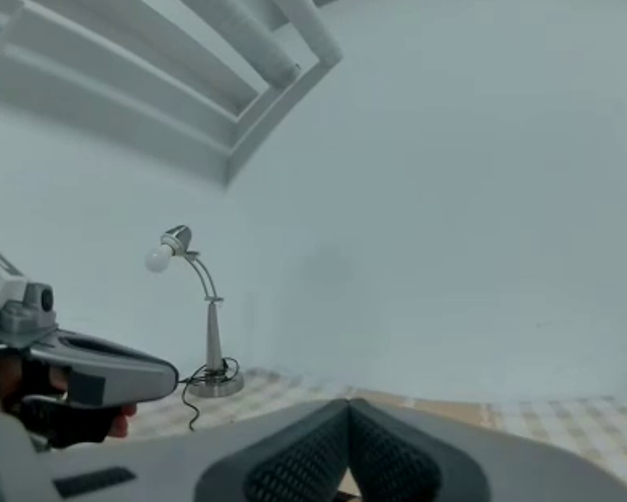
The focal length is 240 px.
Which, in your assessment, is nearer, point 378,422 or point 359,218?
point 378,422

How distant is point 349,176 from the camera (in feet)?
2.280

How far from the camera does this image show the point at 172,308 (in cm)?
76.0

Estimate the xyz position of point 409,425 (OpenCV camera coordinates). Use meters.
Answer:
(0.031, 0.059, 0.066)

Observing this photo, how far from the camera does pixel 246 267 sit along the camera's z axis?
2.803ft

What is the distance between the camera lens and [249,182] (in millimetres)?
927

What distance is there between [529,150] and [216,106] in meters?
1.184

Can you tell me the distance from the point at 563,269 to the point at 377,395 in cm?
53.2

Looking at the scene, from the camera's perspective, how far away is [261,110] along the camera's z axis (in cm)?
99.0

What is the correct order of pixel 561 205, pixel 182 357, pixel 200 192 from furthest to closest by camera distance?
pixel 200 192
pixel 182 357
pixel 561 205

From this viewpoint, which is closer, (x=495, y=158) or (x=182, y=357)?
(x=495, y=158)

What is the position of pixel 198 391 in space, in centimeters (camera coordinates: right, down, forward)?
(-29.9, 34.4, 52.9)

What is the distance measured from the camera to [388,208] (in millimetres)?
614

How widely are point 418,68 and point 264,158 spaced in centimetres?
61.9

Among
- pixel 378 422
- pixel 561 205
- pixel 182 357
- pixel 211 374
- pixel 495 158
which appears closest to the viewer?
pixel 378 422

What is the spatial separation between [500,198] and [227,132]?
42.80 inches

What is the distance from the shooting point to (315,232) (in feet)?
2.367

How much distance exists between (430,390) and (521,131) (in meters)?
0.694

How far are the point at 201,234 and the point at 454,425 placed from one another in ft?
3.177

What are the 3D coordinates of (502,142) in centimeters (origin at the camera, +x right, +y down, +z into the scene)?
(46.1, -28.9, 48.1)

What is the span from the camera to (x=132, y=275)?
67.4 cm

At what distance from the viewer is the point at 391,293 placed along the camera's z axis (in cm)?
57.0

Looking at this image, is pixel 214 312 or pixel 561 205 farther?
pixel 214 312
